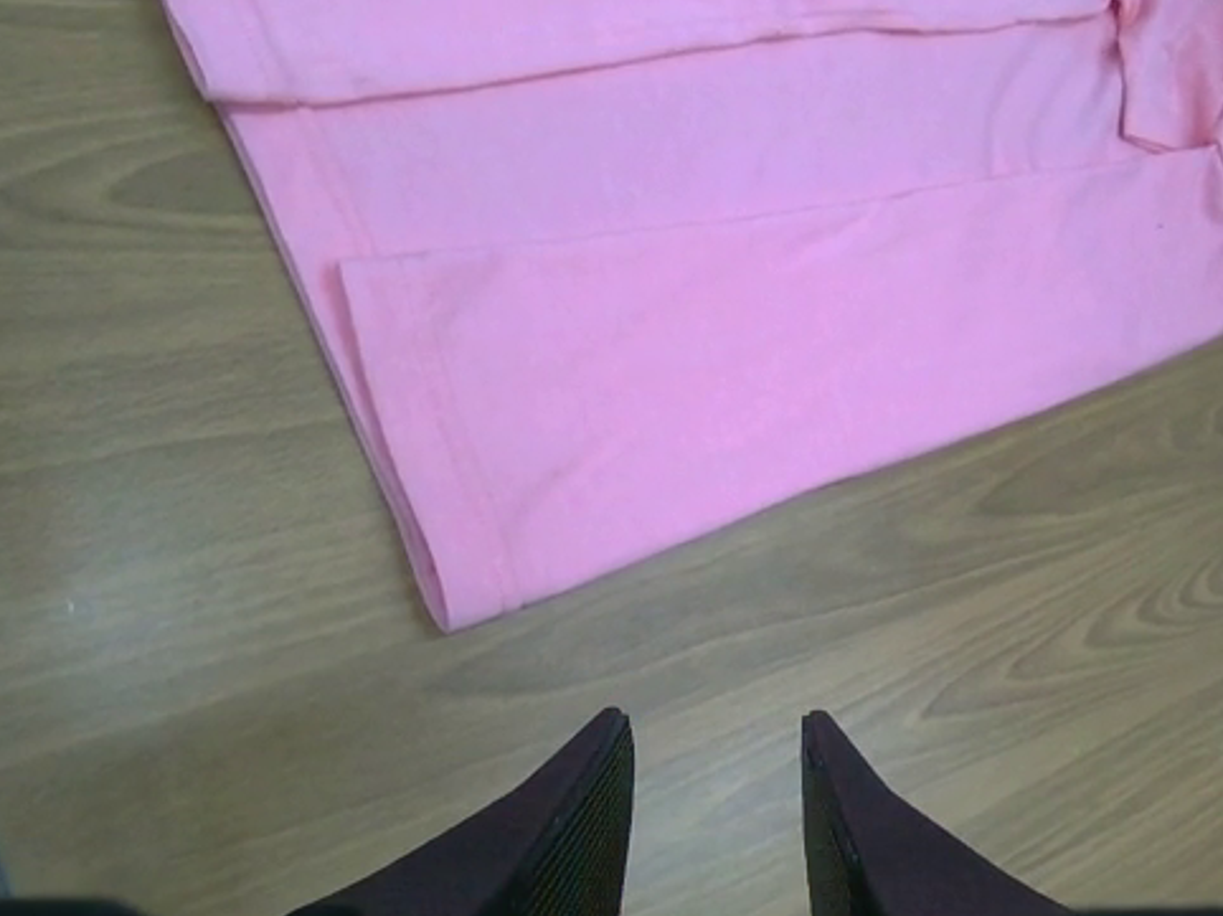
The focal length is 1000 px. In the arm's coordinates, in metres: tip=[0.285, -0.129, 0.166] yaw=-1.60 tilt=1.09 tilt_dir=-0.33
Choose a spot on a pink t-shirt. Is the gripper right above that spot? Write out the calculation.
Pink t-shirt: pixel (658, 262)
Where the gripper would land: (463, 724)
Offset right in the image ~ 0.058 m
Offset up in the image ~ 0.151 m
Image right, in the arm's axes = (cos(yaw), sin(yaw)) = (cos(-1.60), sin(-1.60)) = (-0.029, -1.000)
Image up, in the arm's axes = (-sin(yaw), cos(yaw)) = (1.000, -0.029)
Move = offset right * image right + offset up * image up = 0.058 * (-0.029, -1.000) + 0.151 * (1.000, -0.029) = (0.149, -0.062) m
Target = tip + move = (0.285, -0.129) + (0.149, -0.062) = (0.434, -0.191) m
Length of the move = sqrt(0.149**2 + (-0.062)**2) = 0.161 m
Lined up (within 0.02 m)? 0.161 >= 0.02, so no
